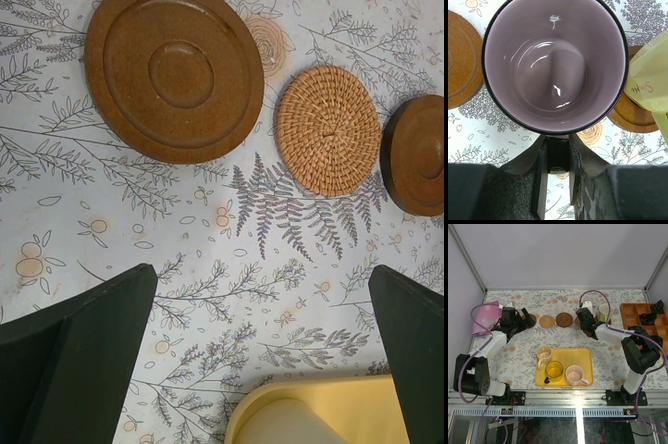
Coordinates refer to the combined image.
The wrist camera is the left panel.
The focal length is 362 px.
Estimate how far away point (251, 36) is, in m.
0.234
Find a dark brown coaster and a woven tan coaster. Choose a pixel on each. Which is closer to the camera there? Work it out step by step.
Dark brown coaster: pixel (173, 75), depth ~ 21.8 cm
Woven tan coaster: pixel (328, 131), depth ~ 27.6 cm
Compare the depths: 21.8 < 27.6
Answer: dark brown coaster
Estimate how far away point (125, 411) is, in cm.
23.1
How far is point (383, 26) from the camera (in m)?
0.299
